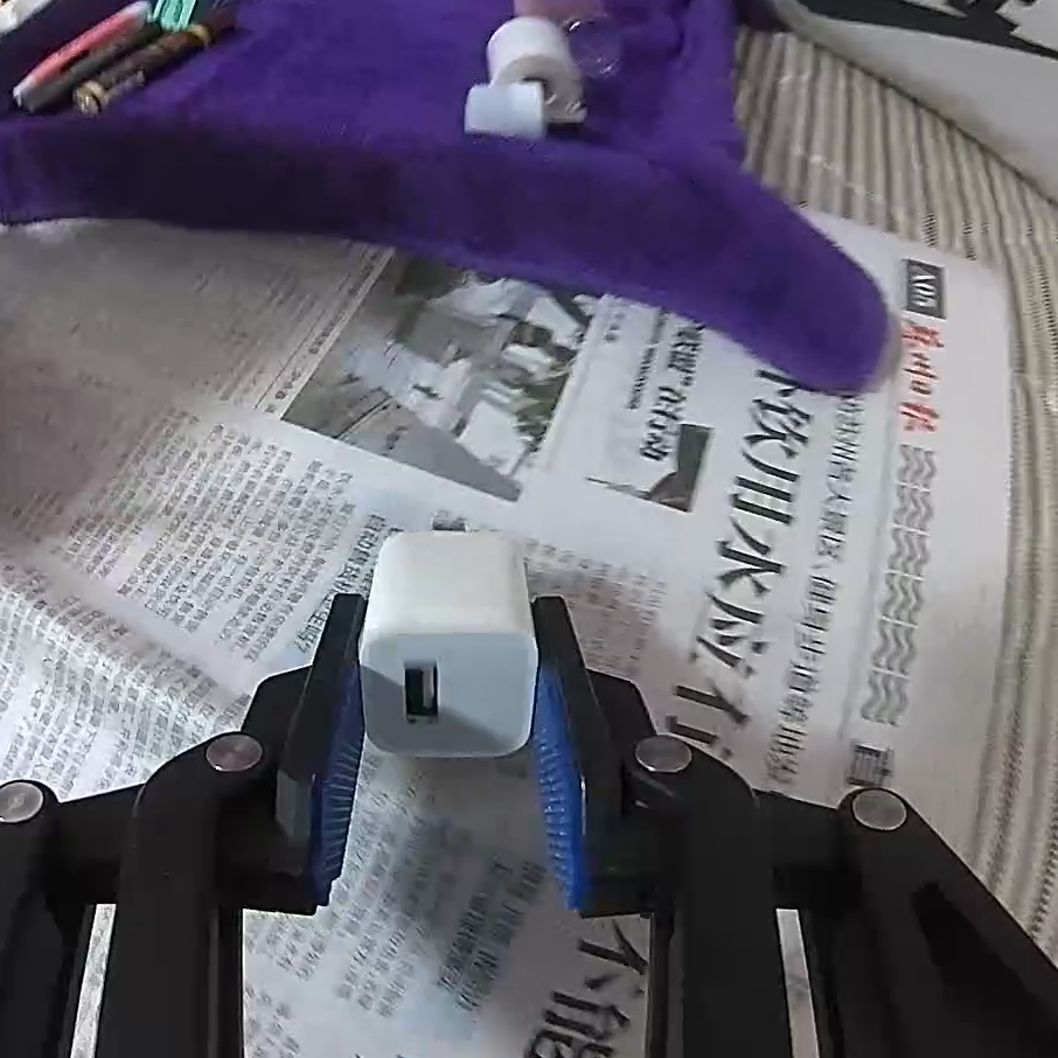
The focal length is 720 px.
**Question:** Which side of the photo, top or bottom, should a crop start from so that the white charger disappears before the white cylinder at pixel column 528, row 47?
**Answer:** bottom

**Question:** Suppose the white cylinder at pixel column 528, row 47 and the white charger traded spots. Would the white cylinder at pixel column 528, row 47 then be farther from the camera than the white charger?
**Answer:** no

